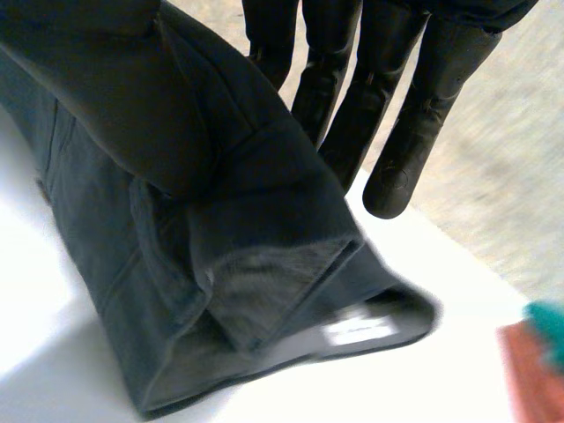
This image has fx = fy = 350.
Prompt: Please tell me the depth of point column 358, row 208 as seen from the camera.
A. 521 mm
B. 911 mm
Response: A.

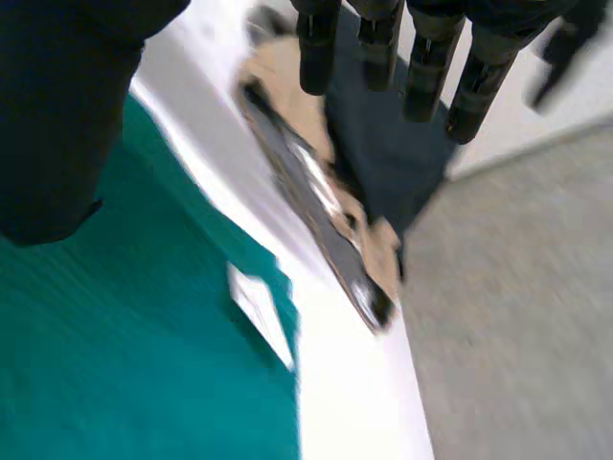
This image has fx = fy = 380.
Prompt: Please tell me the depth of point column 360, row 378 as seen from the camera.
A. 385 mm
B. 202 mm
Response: A.

